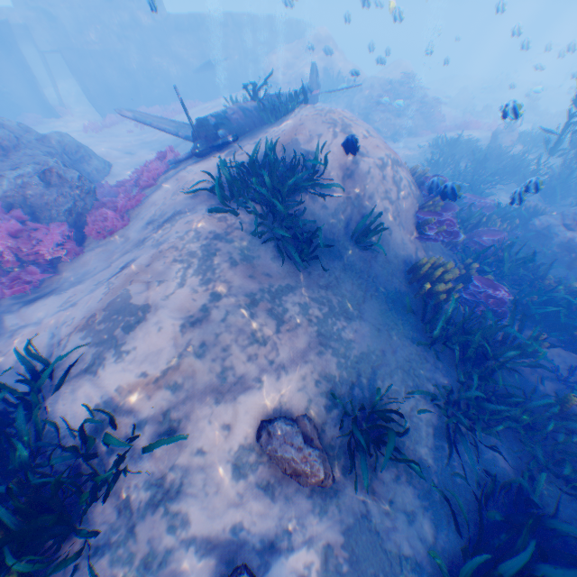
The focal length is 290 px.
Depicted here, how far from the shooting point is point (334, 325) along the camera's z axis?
19.1ft

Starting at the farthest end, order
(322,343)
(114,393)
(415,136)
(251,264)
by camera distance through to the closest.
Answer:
1. (415,136)
2. (251,264)
3. (322,343)
4. (114,393)

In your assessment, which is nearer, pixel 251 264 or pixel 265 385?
pixel 265 385

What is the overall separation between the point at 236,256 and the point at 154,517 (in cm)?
427

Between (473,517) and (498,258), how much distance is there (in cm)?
713

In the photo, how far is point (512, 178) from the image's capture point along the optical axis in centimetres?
1403

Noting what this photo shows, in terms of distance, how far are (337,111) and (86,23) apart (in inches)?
964

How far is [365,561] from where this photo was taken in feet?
12.8

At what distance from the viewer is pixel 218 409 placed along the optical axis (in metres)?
4.41

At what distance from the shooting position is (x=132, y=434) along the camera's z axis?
4.20 m

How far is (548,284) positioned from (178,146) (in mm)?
16737

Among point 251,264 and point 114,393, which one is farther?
point 251,264

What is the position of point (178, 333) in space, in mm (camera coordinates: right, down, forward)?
(-1823, 737, 4762)

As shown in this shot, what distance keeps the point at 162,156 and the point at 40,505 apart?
1057 centimetres

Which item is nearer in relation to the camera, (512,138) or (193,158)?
(193,158)

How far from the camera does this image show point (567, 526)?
384 cm

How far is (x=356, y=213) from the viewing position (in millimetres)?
7465

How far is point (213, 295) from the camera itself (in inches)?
206

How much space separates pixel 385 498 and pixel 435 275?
15.2ft

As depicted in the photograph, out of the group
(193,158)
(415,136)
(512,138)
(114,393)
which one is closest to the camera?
(114,393)

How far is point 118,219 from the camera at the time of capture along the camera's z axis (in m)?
8.29

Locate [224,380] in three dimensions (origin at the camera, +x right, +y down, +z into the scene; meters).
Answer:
(-1.00, 1.44, 4.54)

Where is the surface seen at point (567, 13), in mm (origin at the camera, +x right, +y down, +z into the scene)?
(74655, -73449, 77188)
